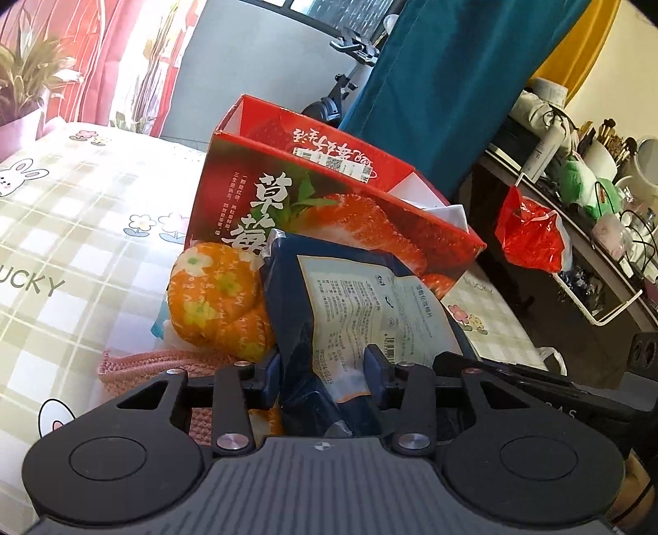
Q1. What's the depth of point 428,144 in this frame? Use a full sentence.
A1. Measured from the camera, point 428,144 is 21.0 in away.

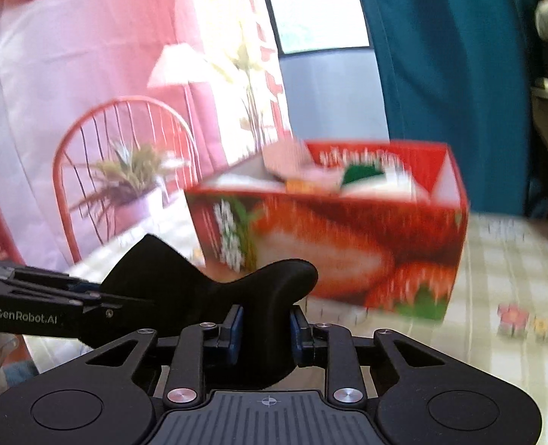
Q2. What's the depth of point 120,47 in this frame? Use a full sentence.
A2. Measured from the camera, point 120,47 is 20.0 in away.

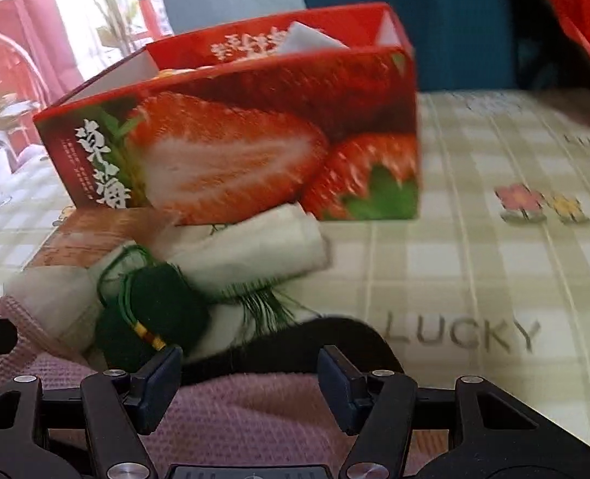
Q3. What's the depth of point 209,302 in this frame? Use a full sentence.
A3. Measured from the camera, point 209,302 is 10.0 in away.

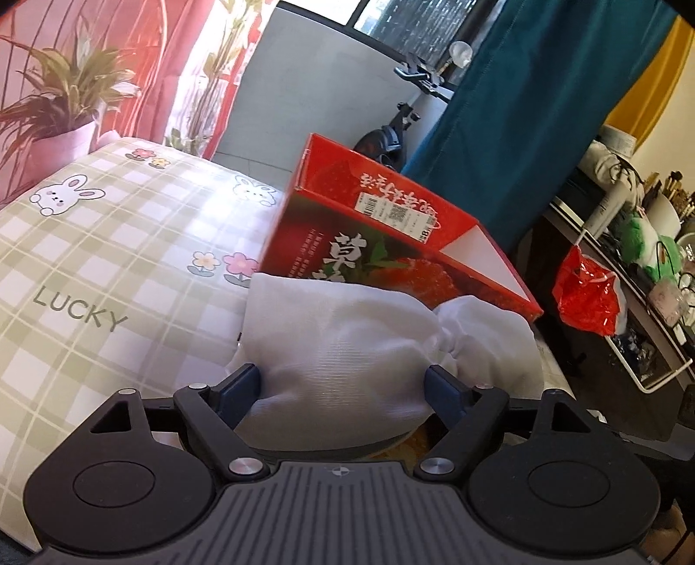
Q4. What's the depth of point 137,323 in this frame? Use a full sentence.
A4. Measured from the camera, point 137,323 is 8.9 in away.

